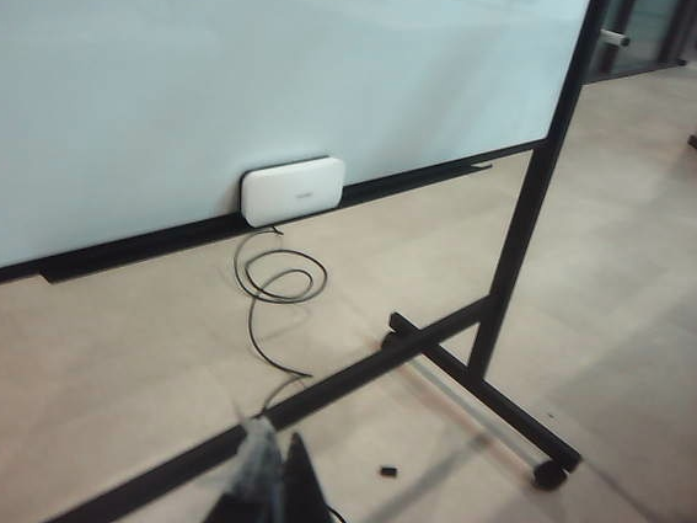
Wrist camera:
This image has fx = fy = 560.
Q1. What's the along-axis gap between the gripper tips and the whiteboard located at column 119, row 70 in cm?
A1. 40.3

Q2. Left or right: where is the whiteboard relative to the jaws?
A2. left

